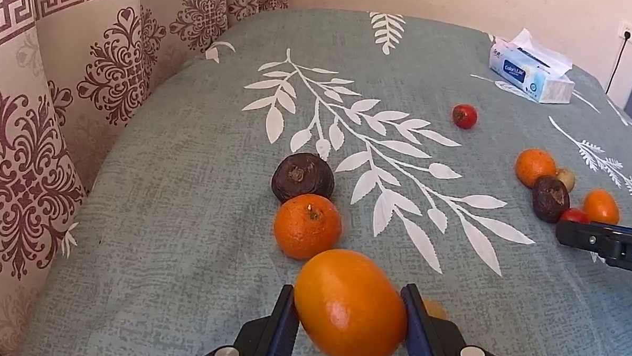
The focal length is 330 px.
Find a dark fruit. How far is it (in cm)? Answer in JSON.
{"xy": [301, 174], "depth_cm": 21.3}
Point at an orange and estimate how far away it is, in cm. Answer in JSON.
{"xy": [351, 310], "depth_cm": 9.6}
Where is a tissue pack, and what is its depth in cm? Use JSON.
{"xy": [512, 62], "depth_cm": 42.2}
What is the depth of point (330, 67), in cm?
38.0
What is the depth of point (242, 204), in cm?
20.8
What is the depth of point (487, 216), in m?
0.235
